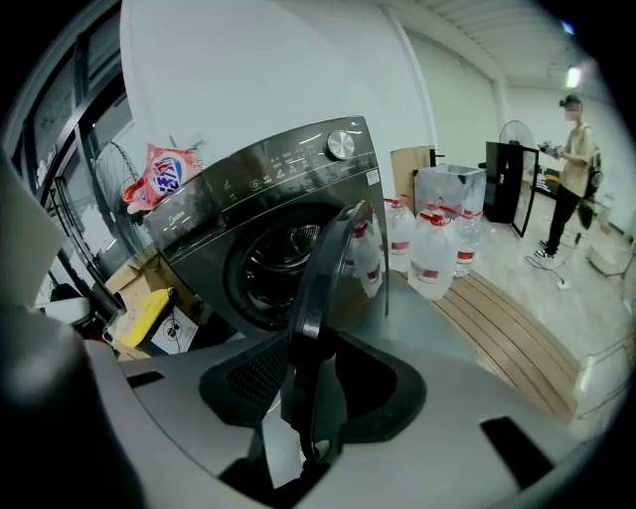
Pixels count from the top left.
The distance from the camera to the spot at x=228, y=285 is 37 cm.
The estimated depth of the washing machine @ x=260, y=190 from the camera is 28 cm.
The spot at x=256, y=170 has a depth from the camera of 26 cm.
The vector from the spot at x=337, y=206 to the washing machine @ x=260, y=190 has a length of 18 cm.
The z-distance from the camera to the spot at x=439, y=300 is 76 cm.
The distance from the camera to the spot at x=337, y=206 is 35 cm.
Looking through the camera, the spot at x=262, y=180 is about 27 cm away.
